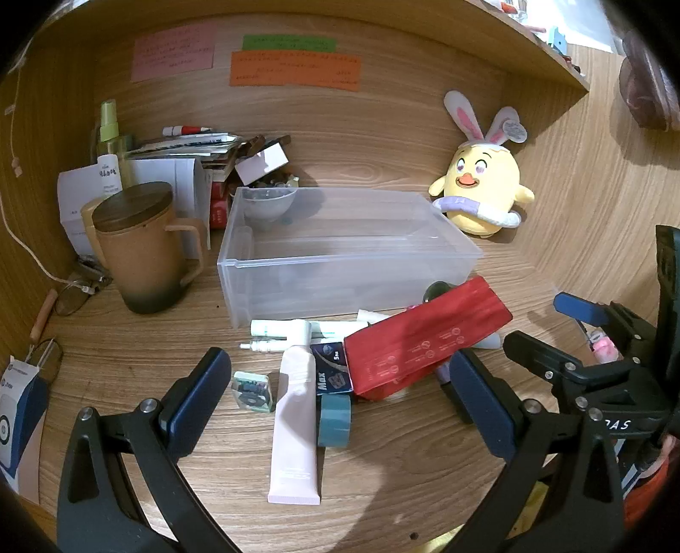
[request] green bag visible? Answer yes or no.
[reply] no
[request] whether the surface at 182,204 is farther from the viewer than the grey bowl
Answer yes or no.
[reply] no
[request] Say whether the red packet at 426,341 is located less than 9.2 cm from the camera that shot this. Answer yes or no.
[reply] no
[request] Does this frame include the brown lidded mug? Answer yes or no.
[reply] yes
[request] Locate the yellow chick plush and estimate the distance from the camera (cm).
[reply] 483,191, 37.3 cm
